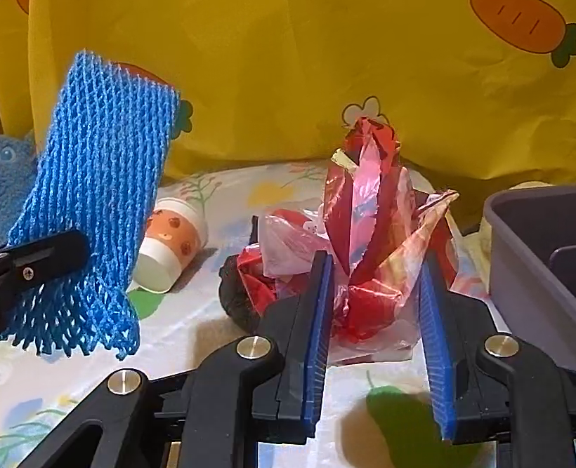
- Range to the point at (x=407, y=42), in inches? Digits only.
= 19.5
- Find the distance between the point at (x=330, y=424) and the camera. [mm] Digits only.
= 257
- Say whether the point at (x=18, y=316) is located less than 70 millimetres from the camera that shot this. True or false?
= false
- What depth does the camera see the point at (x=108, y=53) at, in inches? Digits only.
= 22.9
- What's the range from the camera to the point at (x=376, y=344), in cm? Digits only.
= 12.2
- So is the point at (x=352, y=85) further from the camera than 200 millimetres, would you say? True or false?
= true
